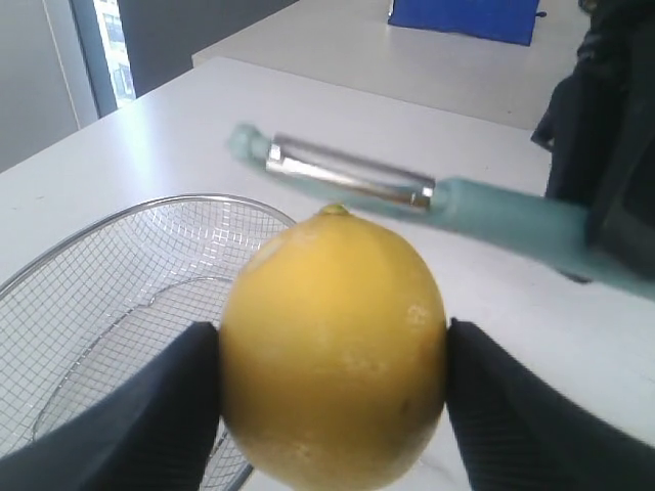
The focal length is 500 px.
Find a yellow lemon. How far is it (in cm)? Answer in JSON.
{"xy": [333, 349], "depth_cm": 9.7}
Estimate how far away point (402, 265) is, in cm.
11.0
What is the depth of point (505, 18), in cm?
101.3
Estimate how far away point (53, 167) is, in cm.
56.2
